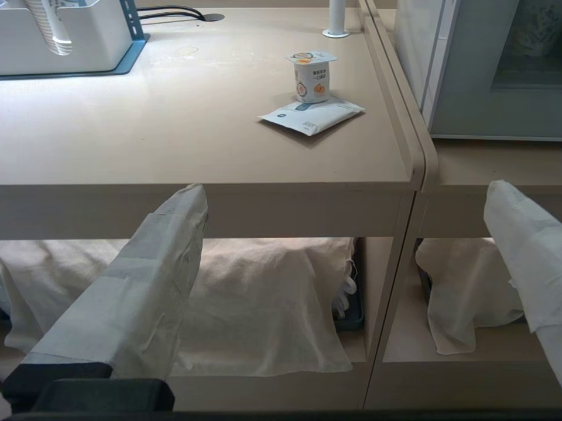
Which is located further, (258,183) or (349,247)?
(349,247)

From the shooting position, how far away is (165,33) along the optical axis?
0.832 metres

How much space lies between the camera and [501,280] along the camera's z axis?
2.338ft

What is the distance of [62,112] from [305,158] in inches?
14.76

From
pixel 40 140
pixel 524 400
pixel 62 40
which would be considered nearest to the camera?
pixel 40 140

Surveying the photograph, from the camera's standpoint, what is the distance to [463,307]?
0.754 m

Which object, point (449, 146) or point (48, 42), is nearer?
point (449, 146)

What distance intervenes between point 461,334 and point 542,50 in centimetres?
55.7

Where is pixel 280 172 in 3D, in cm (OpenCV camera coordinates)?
(0.0, -4.5, 45.6)

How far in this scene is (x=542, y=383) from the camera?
0.839 meters

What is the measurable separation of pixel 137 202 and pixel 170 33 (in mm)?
515

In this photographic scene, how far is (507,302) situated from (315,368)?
1.382 ft

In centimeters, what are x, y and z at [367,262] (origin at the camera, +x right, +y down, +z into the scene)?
(16.5, 10.0, 71.9)

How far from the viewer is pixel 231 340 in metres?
0.809

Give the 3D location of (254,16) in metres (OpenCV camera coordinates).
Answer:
(-0.060, -0.448, 0.895)

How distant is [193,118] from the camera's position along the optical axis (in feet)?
1.836

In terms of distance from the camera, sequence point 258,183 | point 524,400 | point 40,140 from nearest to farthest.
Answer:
point 258,183 → point 40,140 → point 524,400

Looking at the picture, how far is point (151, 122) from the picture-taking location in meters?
0.557

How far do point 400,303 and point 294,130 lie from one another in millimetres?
546

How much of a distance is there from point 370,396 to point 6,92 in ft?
3.123

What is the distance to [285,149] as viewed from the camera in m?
0.488

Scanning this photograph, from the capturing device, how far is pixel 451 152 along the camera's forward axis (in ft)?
1.537

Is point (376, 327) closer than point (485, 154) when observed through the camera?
No
